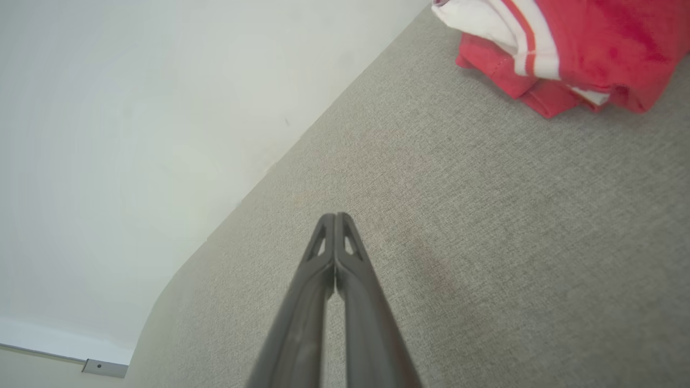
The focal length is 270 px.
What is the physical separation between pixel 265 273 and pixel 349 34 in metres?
0.462

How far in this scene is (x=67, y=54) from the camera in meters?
0.440

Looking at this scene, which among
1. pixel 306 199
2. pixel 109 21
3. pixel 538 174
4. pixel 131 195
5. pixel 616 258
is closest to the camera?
pixel 616 258

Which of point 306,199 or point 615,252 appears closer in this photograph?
point 615,252

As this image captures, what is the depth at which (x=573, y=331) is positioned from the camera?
3.88 inches

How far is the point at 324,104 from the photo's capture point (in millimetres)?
557

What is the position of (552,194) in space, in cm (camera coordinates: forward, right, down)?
(12.3, 9.8, -0.9)

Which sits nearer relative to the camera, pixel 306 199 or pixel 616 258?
pixel 616 258

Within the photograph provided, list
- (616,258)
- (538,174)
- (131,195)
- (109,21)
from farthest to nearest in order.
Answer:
(131,195) → (109,21) → (538,174) → (616,258)

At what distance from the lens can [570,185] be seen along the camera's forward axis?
0.120 m

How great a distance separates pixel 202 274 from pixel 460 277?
15.62 inches

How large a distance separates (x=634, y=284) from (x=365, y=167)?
17.9cm

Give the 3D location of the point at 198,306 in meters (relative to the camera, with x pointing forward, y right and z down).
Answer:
(0.348, -0.198, 0.124)

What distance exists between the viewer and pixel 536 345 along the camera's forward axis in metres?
0.105

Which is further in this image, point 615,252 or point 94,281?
point 94,281

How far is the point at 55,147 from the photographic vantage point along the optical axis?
21.12 inches

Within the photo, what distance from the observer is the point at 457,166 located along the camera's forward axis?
6.50 inches

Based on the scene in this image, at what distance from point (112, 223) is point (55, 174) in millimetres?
159

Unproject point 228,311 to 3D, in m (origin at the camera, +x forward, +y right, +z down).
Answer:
(0.281, -0.126, 0.105)

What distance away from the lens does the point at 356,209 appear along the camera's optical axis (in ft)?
0.697

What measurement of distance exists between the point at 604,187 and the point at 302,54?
20.63 inches

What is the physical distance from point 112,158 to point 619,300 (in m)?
0.801

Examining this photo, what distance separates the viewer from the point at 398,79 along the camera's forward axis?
0.899 feet
